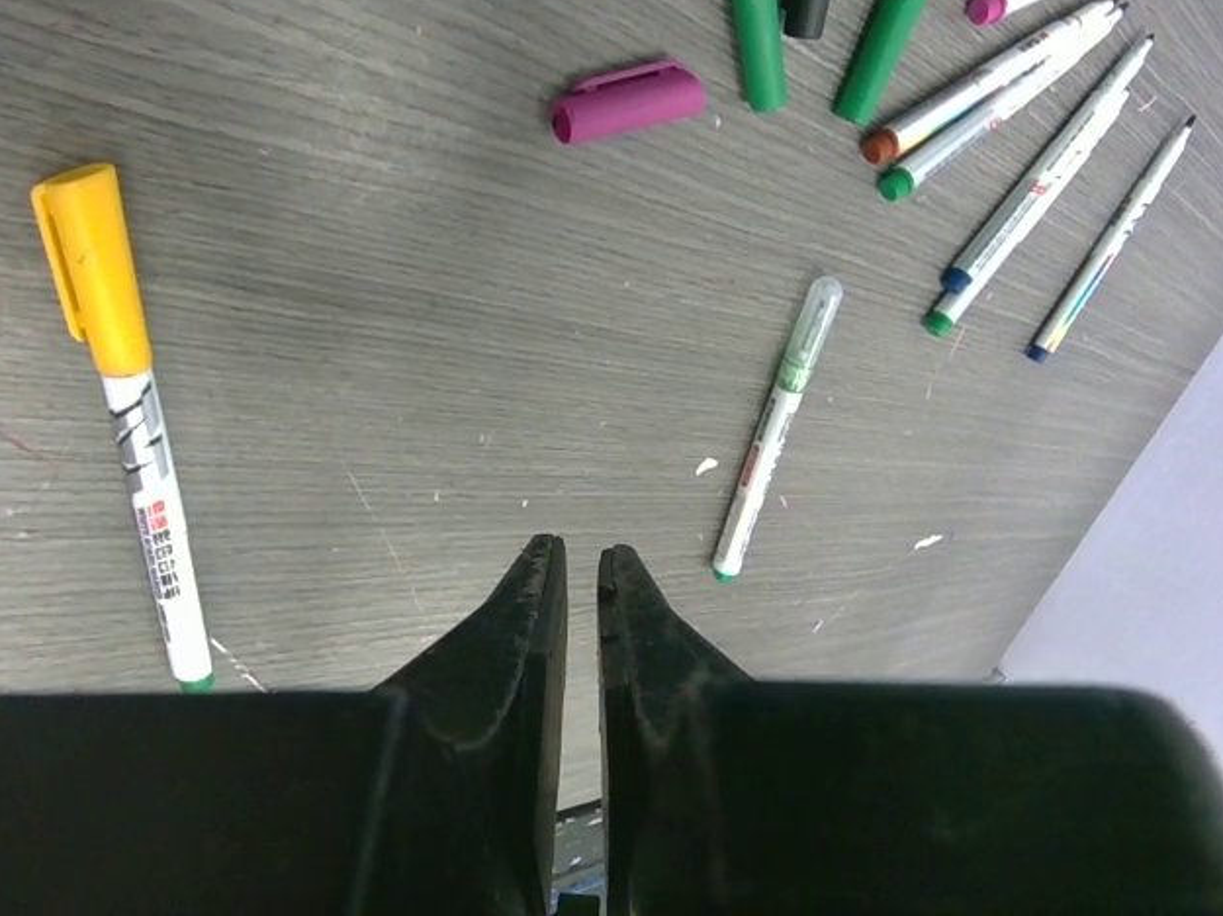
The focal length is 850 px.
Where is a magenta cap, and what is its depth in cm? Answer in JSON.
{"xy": [634, 98], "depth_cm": 21.2}
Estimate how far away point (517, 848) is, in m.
0.055
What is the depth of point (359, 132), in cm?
18.7
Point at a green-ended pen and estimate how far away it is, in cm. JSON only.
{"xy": [760, 44], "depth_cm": 22.7}
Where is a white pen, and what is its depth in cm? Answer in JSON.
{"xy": [1147, 186], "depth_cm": 41.4}
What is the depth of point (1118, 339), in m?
0.511
